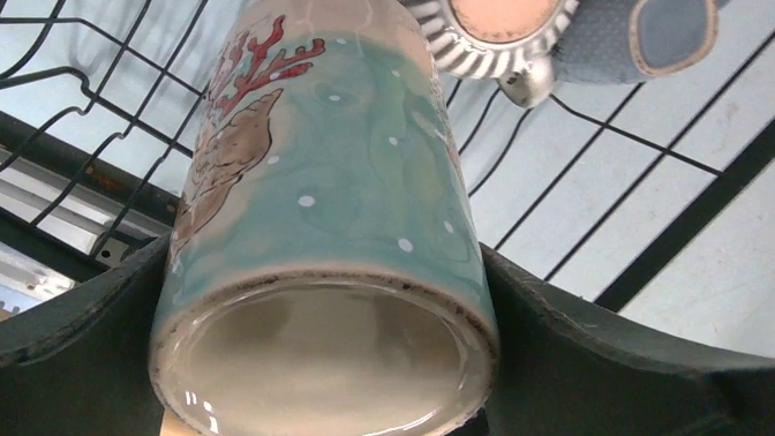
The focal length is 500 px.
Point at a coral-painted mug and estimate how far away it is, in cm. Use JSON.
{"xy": [325, 332], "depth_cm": 9.8}
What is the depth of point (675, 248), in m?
0.23
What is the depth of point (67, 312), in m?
0.09
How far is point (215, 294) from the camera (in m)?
0.09
